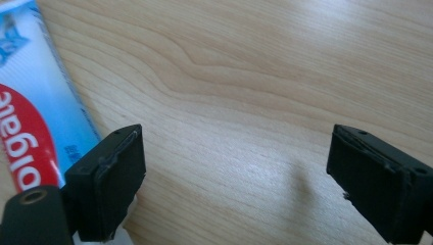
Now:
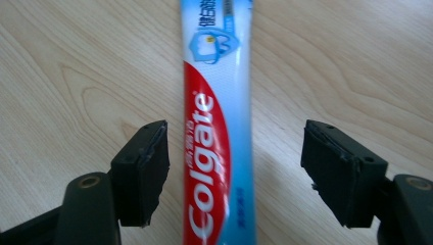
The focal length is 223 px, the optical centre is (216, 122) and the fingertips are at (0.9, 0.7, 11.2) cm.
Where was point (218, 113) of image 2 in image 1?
[21, 103]
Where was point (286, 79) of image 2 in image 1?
[127, 67]
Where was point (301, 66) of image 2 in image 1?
[143, 52]
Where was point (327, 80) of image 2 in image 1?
[169, 59]
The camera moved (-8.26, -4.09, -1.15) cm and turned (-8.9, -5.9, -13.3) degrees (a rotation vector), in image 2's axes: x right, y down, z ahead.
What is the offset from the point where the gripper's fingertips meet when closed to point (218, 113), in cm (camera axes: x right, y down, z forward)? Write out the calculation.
Same point in image 1: (21, 103)
Lens distortion: small
Without the rotation = (21, 103) rotated by (8.9, 5.9, 13.3) degrees = (64, 30)
Shift in x = 64 - 218 = -154 px
Pixels from centre = 64 - 216 = -152 px
Depth = (focal length · move right - pixels from centre · move ahead) / shift = (223 · (-8.26) - (-152) · (-1.15)) / (-154) = (-1841.98 - 174.8) / (-154) = -2016.78 / (-154) = 13.1 cm
Right of the camera = (x - centre x) · depth / focal length = (218 - 216) · 13.1 / 223 = 0.1 cm
Down from the camera = (y - centre y) · depth / focal length = (113 - 122) · 13.1 / 223 = -0.5 cm
Offset = (right, down, depth) - fingertips = (0.1, -0.5, 13.1) - (0.9, 0.7, 11.2) = (-0.8, -1.2, 1.9) cm
Between the fingers? no
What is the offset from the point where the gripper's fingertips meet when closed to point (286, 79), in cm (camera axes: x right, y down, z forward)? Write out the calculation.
Same point in image 1: (127, 67)
Lens distortion: small
Without the rotation = (127, 67) rotated by (8.9, 5.9, 13.3) degrees = (167, 14)
Shift in x = 167 - 286 = -119 px
Pixels from centre = 167 - 216 = -49 px
Depth = (focal length · move right - pixels from centre · move ahead) / shift = (223 · (-8.26) - (-49) · (-1.15)) / (-119) = (-1841.98 - 56.35) / (-119) = -1898.33 / (-119) = 16.0 cm
Right of the camera = (x - centre x) · depth / focal length = (286 - 216) · 16.0 / 223 = 5.0 cm
Down from the camera = (y - centre y) · depth / focal length = (79 - 122) · 16.0 / 223 = -3.1 cm
Offset = (right, down, depth) - fingertips = (5.0, -3.1, 16.0) - (0.9, 0.7, 11.2) = (4.1, -3.8, 4.8) cm
Between the fingers? no
